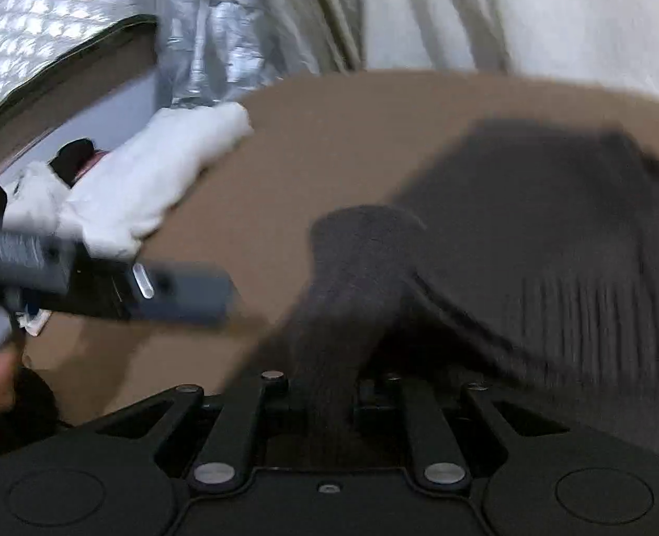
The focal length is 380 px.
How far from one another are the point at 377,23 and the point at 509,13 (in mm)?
381

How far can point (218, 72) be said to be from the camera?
41.52 inches

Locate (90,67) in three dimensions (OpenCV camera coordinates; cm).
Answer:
(-70.6, -59.2, 86.4)

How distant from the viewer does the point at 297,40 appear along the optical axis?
1.090 m

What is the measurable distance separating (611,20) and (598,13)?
26 millimetres

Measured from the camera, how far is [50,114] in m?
0.816

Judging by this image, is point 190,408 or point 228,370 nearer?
point 190,408

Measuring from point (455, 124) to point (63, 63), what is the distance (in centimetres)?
90.7

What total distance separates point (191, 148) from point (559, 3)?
2.187ft

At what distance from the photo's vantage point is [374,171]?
36.9cm

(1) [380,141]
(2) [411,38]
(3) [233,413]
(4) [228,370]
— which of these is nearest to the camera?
(3) [233,413]

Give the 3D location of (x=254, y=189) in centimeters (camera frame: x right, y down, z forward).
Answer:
(-8.7, -9.1, 43.5)

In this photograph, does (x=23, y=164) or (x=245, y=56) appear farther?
(x=245, y=56)

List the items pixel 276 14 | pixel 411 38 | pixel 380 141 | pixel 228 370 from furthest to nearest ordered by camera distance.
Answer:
pixel 276 14 → pixel 411 38 → pixel 380 141 → pixel 228 370

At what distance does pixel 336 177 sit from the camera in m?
0.388

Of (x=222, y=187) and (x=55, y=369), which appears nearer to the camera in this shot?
(x=55, y=369)

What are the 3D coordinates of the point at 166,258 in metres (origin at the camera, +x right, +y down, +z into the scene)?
(-0.177, -0.010, 0.392)

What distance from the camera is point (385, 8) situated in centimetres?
77.3

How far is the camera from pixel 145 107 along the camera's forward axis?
104.3 cm

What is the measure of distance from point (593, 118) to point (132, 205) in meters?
0.547

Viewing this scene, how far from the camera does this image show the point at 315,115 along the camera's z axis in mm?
553

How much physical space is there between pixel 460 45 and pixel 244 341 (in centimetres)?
77.3

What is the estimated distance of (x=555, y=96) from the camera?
0.373 m
